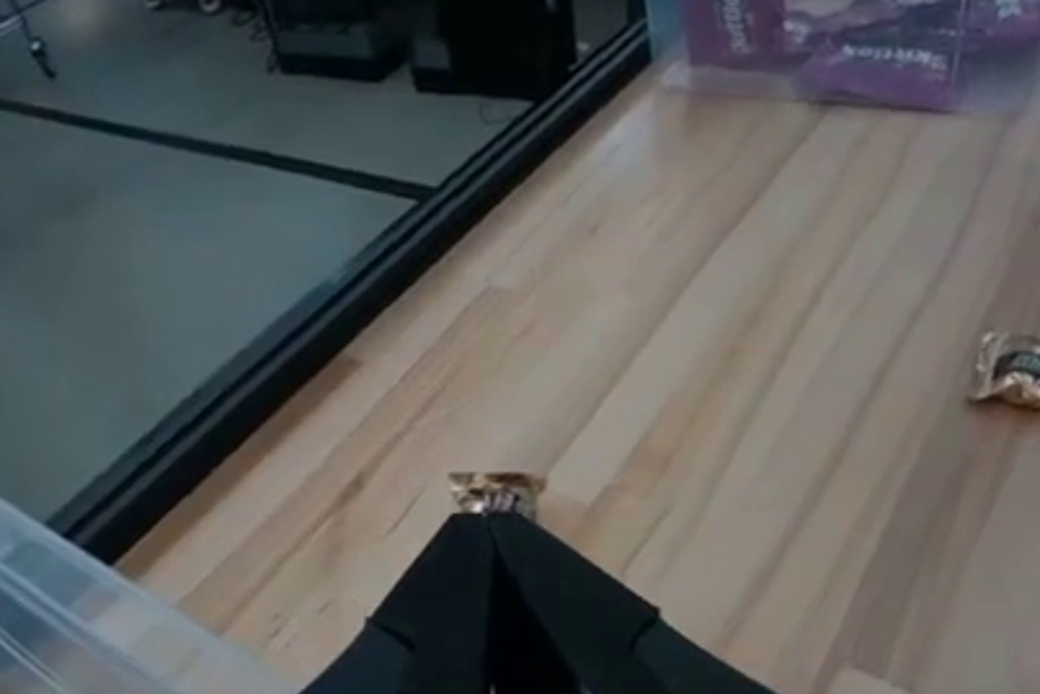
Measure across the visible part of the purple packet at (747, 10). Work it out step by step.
Actual size ≈ 5.5 cm
Edges: (685, 10), (783, 10)
Size in the image = 783 - 685 = 98 px
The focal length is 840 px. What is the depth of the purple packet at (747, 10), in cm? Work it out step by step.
Distance = focal length × actual size / size in the image = 840 × 5.5 / 98 = 47.1 cm
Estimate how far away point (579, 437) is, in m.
0.344
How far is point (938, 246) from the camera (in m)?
0.381
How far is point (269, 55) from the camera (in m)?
3.192
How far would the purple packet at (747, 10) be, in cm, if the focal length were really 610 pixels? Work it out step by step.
Distance = focal length × actual size / size in the image = 610 × 5.5 / 98 = 34.2 cm
